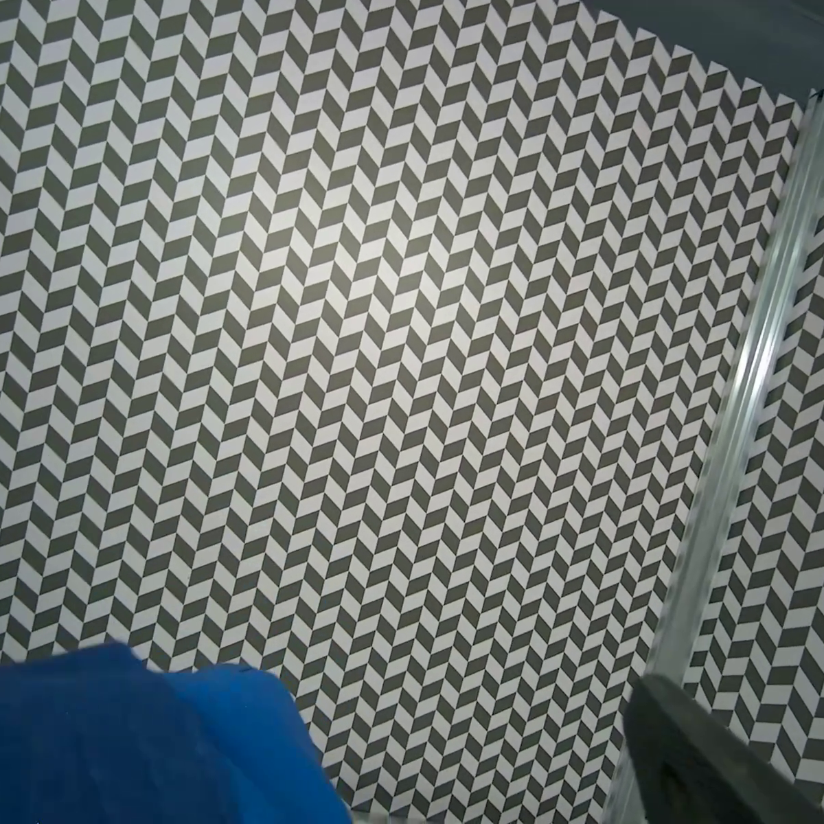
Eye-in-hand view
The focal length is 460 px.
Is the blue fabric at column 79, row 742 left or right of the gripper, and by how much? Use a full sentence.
For the fingers to line up with the blue fabric at column 79, row 742, the hand should shift 1.2 in to the left.
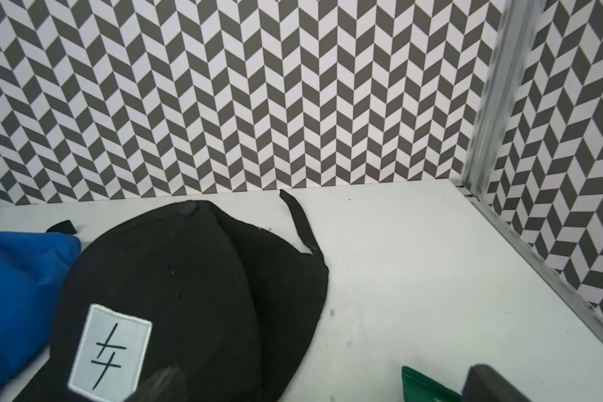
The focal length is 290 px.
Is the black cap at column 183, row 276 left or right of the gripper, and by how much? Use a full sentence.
For the fingers to line up with the black cap at column 183, row 276, the hand should shift 3.4 in to the left.
